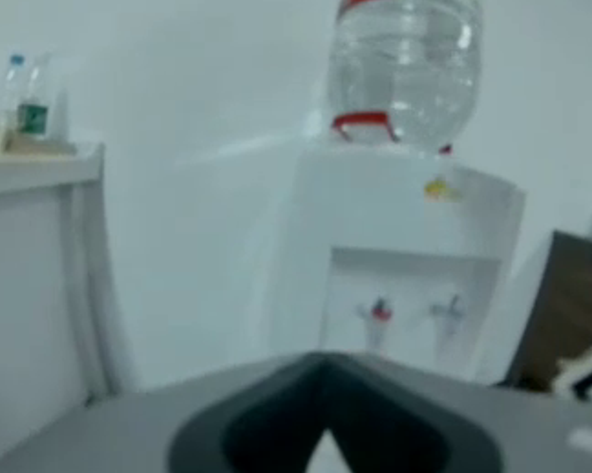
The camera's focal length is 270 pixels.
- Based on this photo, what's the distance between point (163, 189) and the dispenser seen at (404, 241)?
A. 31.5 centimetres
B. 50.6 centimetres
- B
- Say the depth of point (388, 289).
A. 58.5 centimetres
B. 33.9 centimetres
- B
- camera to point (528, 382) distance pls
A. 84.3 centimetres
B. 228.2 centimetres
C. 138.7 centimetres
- A
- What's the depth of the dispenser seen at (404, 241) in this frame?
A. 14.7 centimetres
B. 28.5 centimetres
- B
